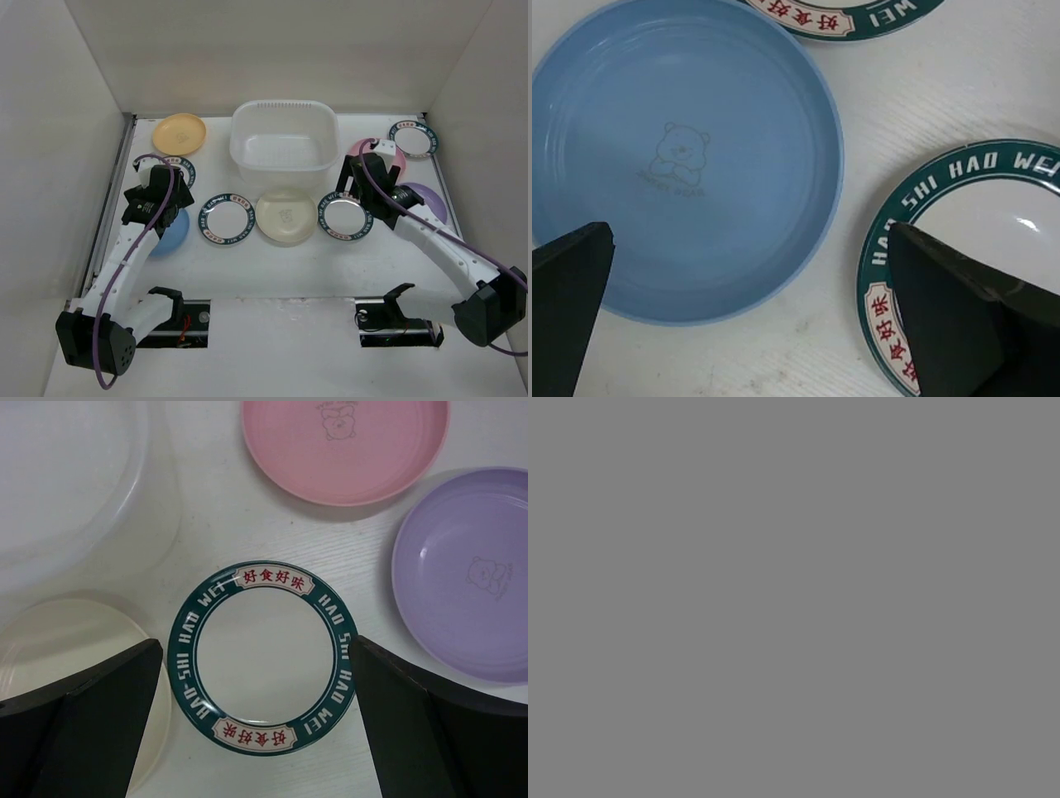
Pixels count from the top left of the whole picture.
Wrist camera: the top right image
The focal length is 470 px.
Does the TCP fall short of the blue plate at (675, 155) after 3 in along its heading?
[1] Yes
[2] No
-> 1
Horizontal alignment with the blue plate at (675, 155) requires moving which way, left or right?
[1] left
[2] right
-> 1
